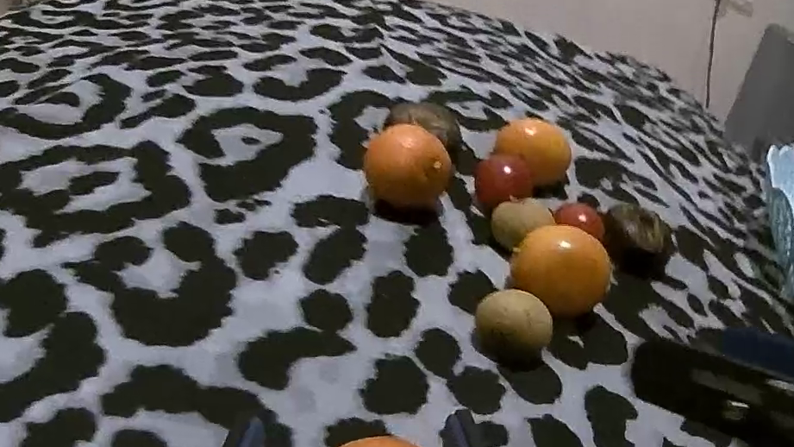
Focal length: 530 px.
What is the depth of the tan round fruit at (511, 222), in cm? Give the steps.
Real size ≈ 2.6 cm
Opposite edges: (493, 235), (541, 203)
Size in pixels = sqrt((541 - 493)^2 + (235 - 203)^2) = 58 px
Depth = focal length * real size / size in pixels = 530 * 2.6 / 58 = 23.8 cm
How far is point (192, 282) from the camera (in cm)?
18.9
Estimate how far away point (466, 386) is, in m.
0.178
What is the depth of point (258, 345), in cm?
17.5
